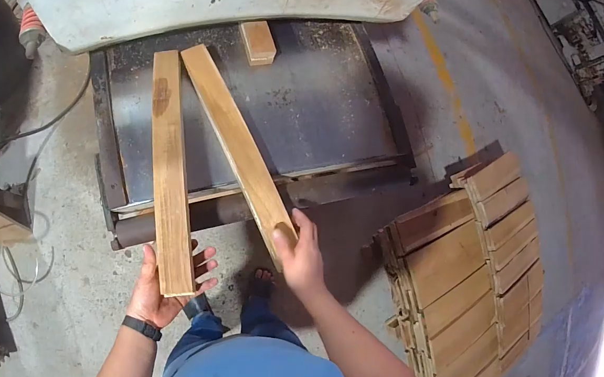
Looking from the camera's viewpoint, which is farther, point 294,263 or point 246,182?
point 246,182

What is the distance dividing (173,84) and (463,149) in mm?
2007

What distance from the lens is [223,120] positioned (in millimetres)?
590

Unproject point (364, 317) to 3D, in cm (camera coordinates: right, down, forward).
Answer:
(34.9, 64.8, 157.1)

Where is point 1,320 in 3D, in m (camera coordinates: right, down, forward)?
(-1.406, 0.579, 0.933)

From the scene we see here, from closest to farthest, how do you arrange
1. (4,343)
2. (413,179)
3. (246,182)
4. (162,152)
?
(162,152), (246,182), (413,179), (4,343)

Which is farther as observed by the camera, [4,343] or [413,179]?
[4,343]

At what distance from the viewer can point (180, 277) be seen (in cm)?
44.6

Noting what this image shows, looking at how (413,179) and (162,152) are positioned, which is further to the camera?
(413,179)

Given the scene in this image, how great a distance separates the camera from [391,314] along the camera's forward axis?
5.364 feet

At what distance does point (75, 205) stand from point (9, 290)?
0.580 meters

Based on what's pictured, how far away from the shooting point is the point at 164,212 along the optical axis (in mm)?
469

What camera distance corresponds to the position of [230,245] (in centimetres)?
138.5

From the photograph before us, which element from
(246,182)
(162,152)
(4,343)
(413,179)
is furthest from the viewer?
(4,343)

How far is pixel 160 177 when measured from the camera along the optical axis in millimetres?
485

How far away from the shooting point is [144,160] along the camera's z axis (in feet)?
1.883

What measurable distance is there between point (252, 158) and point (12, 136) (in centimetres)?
147.5

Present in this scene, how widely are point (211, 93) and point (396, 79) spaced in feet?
5.036

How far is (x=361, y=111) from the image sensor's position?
75.7 centimetres

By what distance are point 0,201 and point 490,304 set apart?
94.11 inches

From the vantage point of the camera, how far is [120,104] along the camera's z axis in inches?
22.67

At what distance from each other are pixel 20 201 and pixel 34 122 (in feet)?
1.391

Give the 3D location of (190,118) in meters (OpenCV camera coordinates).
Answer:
(-0.225, -0.153, 0.636)
